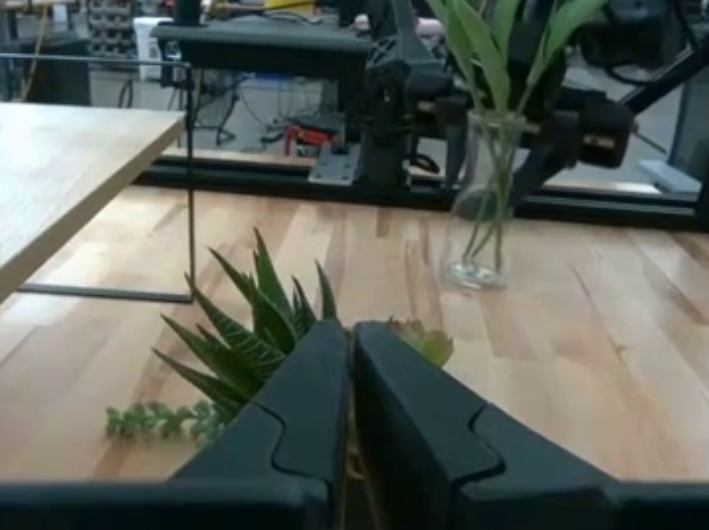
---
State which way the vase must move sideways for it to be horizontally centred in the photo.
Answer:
left
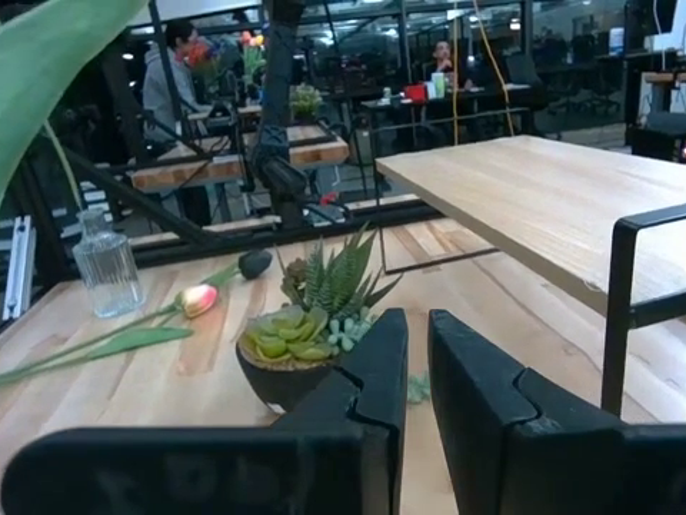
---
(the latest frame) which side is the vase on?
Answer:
left
